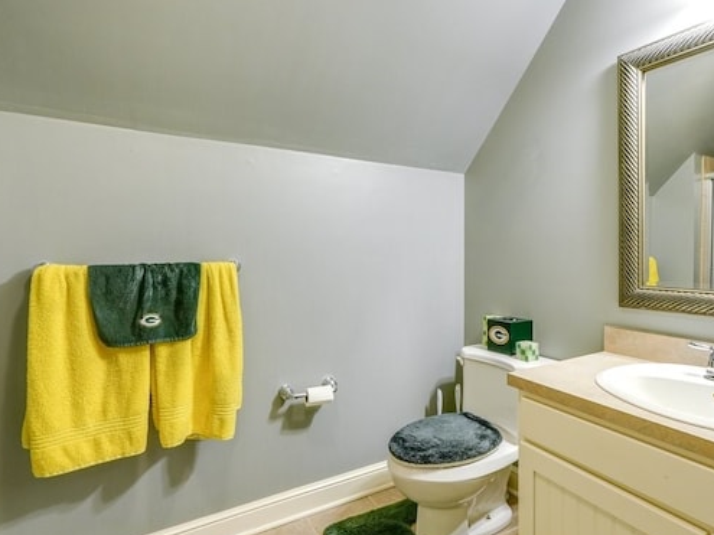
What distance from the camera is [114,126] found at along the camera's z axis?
1.50m

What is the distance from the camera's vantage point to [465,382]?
186 centimetres

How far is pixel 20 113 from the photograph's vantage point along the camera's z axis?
1.40 meters

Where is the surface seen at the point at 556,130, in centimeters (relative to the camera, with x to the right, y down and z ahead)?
(86, -59, 163)

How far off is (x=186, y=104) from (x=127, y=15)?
1.00ft

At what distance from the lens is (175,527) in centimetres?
162

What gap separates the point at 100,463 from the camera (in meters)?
1.50

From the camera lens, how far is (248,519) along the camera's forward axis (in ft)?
5.63

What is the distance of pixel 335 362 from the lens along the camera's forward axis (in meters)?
1.89

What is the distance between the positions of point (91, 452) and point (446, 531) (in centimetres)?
130

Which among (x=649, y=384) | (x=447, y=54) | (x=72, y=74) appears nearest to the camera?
(x=649, y=384)

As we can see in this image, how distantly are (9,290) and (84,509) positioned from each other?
2.60 feet

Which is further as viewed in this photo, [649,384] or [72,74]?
[72,74]

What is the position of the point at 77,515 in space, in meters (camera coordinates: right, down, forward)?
(-0.95, 0.86, 1.50)

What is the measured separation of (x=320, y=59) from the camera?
153cm

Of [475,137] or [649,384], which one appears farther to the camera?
[475,137]

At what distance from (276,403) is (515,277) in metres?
1.23

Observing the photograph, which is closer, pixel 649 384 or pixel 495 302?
pixel 649 384

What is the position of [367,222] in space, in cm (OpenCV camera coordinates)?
(6, -22, 193)

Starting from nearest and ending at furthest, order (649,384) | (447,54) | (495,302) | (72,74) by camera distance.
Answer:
(649,384) → (72,74) → (447,54) → (495,302)

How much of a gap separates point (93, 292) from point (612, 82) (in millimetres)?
1993

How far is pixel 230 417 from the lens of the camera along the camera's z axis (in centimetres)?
158

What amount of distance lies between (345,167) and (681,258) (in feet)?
4.49
